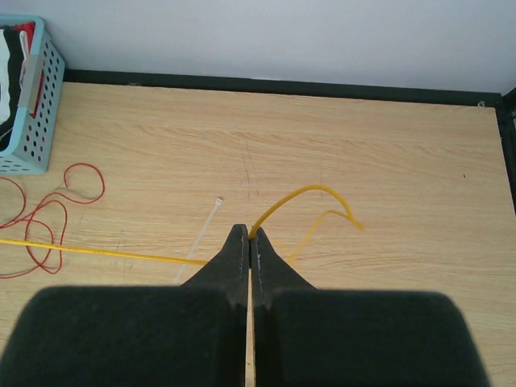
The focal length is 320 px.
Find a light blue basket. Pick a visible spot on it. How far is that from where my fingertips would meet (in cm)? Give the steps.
Where the fingertips would meet: pixel (247, 233), depth ≈ 14.9 cm
Light blue basket: pixel (26, 156), depth ≈ 39.2 cm
Ahead = object depth − fingertip depth = 39.2 − 14.9 = 24.3 cm
Right of the fingertips ≈ -28.7 cm
Down from the fingertips ≈ -6.6 cm
Distance = √(ahead² + right² + down²) = √(24.3² + (-28.7)² + (-6.6)²) = 38.2 cm
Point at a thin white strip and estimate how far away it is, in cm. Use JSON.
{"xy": [219, 201], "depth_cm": 43.3}
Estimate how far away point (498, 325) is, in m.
0.389
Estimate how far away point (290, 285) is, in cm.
8.0
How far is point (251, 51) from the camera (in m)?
0.463
